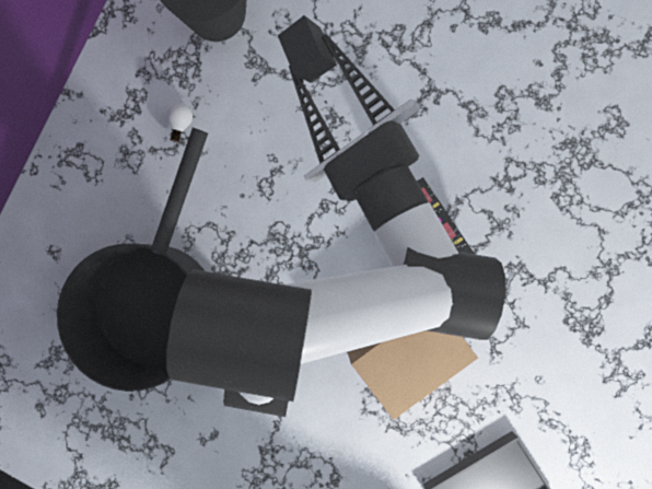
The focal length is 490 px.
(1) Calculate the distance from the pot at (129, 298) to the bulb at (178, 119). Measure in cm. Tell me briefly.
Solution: approx 28.5 cm
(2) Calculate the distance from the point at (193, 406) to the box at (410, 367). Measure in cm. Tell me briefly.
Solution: approx 34.3 cm
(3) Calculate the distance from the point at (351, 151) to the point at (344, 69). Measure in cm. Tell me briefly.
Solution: approx 7.9 cm
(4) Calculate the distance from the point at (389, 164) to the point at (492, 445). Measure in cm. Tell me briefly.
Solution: approx 54.4 cm
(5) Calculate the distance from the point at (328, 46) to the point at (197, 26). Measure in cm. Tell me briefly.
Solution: approx 30.2 cm
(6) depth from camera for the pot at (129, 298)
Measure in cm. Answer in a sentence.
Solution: The camera is 74.7 cm from the pot at (129, 298).
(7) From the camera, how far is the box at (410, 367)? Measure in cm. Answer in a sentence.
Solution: The camera is 69.0 cm from the box at (410, 367).
